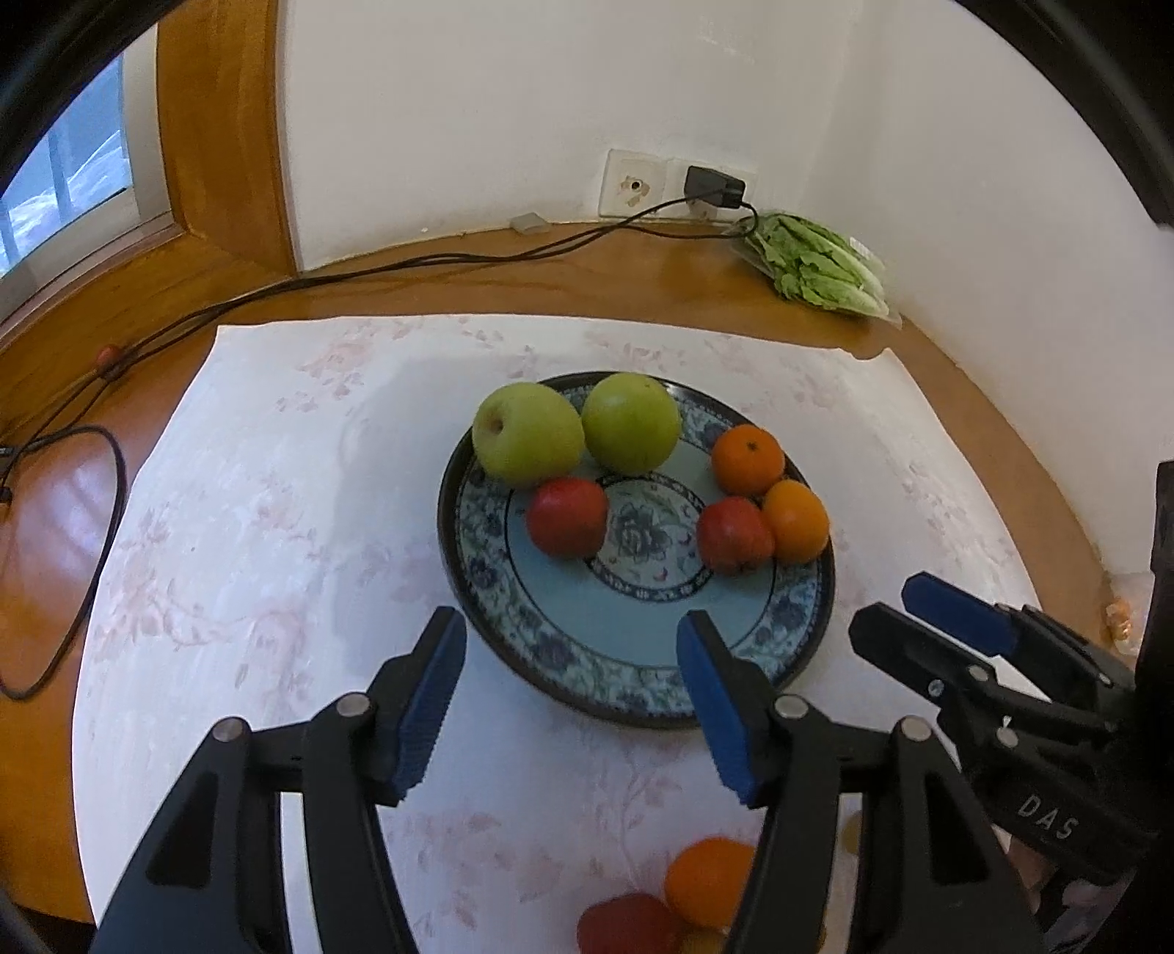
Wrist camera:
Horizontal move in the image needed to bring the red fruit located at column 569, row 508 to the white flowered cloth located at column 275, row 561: left.
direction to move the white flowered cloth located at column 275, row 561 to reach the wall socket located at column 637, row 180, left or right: right
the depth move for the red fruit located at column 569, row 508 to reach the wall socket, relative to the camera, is farther
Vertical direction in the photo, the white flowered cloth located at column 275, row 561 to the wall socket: up.
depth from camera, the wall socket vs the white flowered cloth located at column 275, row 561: farther
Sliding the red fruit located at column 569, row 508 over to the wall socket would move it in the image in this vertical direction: up.
